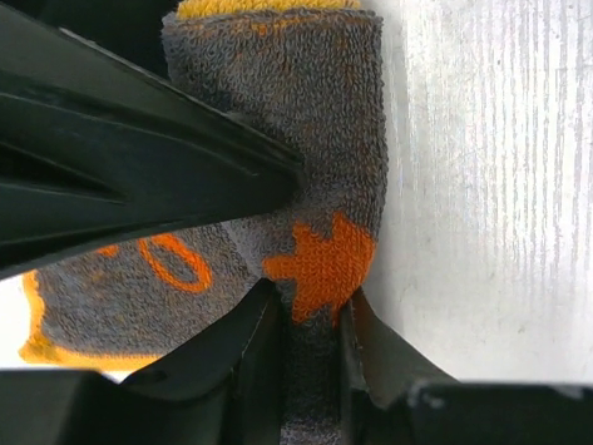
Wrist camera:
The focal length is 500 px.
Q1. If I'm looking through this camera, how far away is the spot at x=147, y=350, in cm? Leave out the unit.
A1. 18.7

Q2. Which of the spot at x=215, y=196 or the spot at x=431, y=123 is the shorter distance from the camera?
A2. spot at x=215, y=196

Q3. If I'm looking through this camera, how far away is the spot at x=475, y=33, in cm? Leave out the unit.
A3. 13.8

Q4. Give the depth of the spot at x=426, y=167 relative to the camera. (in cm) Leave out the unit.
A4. 15.3

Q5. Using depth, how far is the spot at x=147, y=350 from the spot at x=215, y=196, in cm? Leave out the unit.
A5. 10.4

